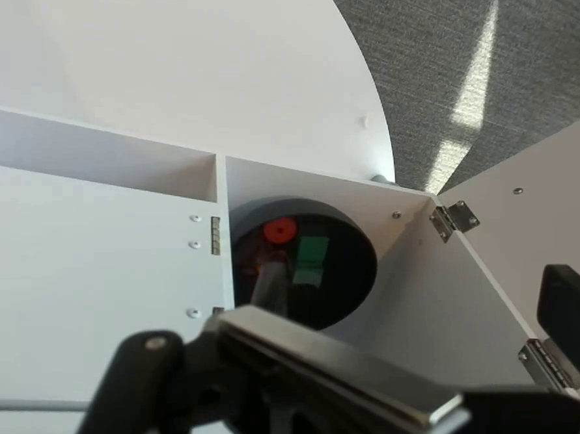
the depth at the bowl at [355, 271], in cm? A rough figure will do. 52 centimetres.
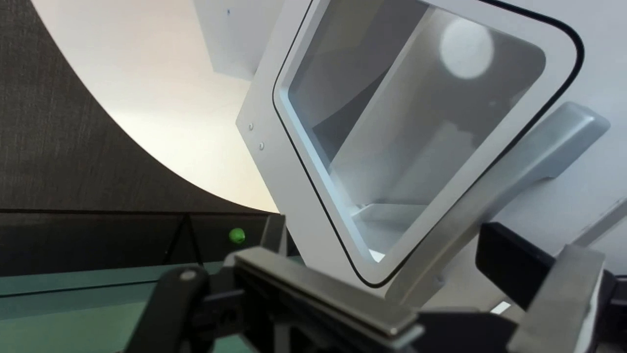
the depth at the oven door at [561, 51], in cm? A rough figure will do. 15 centimetres.
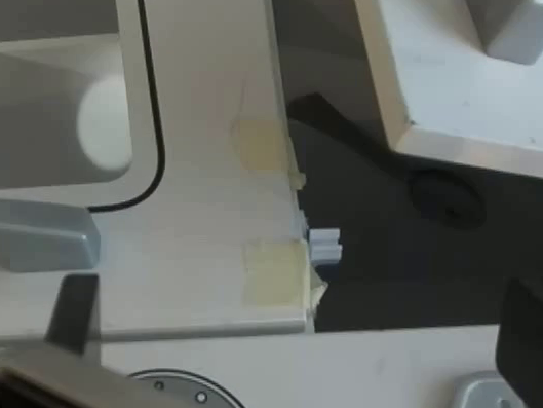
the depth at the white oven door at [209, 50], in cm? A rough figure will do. 29 centimetres.
